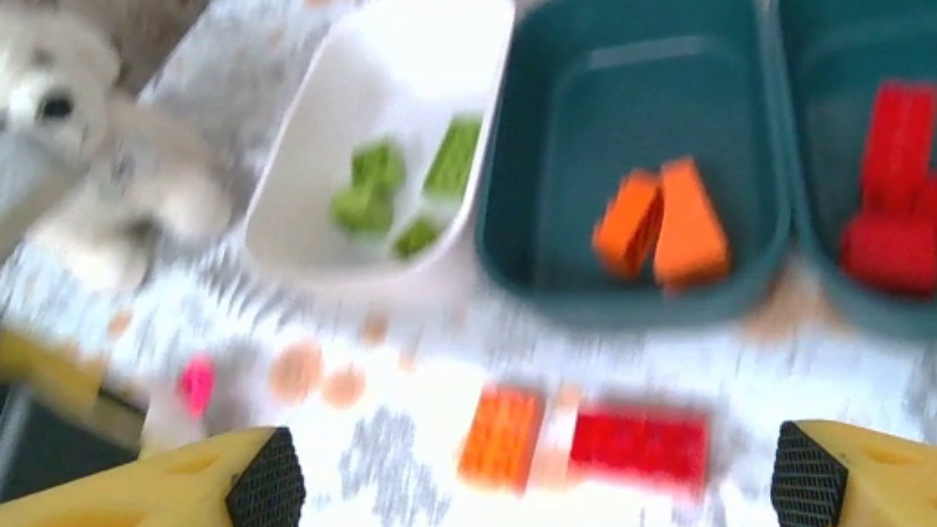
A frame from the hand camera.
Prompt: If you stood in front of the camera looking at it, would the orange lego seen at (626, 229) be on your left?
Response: Yes.

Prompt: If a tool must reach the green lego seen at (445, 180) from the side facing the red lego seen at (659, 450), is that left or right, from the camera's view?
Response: Right.

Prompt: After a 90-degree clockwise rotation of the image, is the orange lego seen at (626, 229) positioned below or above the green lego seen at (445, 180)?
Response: Below.

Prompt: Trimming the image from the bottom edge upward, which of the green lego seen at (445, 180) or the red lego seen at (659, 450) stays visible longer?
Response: The green lego.

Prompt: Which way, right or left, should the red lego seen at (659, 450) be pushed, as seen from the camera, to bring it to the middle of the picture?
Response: Left.

